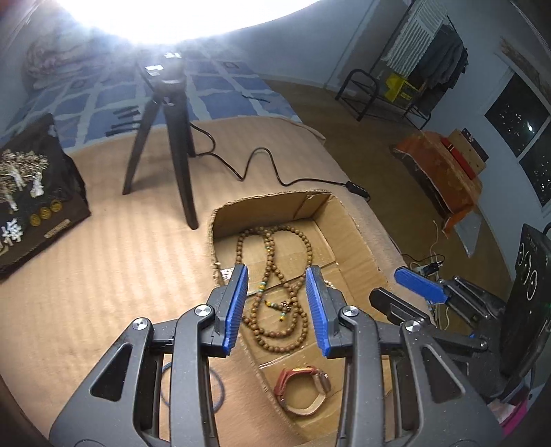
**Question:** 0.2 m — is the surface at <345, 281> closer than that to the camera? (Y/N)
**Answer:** N

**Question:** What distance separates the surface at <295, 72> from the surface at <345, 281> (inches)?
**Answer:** 71.4

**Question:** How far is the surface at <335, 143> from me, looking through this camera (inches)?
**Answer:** 46.4

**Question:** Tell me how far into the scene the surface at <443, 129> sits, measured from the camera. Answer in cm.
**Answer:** 195.1

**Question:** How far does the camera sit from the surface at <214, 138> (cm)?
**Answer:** 35.9

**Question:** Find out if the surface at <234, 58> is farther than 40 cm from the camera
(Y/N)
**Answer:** Y

